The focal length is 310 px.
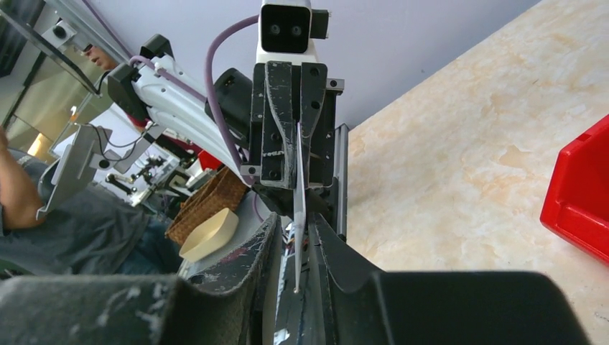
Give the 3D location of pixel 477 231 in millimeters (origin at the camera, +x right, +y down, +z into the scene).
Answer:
(183, 60, 326)

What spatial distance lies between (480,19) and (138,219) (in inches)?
46.25

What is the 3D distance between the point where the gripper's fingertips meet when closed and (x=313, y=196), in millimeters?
362

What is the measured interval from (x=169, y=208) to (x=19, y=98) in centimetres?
217.5

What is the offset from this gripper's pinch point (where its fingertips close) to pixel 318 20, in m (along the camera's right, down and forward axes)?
(0.016, -0.151, 0.113)

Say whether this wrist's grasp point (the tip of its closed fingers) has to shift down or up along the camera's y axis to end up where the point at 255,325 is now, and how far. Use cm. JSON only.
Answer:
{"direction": "down", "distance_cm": 1.8}

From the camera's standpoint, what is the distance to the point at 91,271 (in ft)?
3.168

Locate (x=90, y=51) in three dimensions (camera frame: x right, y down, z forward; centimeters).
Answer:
(-50.2, -28.8, 71.7)

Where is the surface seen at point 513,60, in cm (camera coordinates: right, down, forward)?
(32.3, -17.7, 47.5)

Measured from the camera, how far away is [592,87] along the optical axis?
345 millimetres

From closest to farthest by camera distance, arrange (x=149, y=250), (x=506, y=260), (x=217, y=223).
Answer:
1. (x=506, y=260)
2. (x=217, y=223)
3. (x=149, y=250)

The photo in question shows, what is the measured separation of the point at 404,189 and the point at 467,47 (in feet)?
1.245

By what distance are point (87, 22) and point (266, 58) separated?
2.111 ft

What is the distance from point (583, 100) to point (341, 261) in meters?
0.406

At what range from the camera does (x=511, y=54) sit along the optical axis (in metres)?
0.486

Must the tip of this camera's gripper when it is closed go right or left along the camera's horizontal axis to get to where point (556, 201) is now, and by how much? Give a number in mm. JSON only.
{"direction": "right", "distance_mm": 201}

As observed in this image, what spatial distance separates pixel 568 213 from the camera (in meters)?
0.234

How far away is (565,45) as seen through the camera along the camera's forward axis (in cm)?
41.7

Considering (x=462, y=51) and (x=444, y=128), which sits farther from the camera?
(x=462, y=51)

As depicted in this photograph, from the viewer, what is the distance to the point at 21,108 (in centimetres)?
345.8

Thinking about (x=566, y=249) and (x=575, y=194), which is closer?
(x=575, y=194)

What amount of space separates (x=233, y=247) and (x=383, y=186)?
0.396m

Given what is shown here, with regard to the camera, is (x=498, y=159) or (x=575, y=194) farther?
(x=498, y=159)

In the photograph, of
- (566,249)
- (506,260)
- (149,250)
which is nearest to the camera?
(566,249)

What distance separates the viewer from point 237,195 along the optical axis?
2.852ft

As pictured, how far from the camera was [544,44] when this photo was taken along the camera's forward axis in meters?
0.448

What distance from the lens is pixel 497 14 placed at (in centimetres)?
58.7
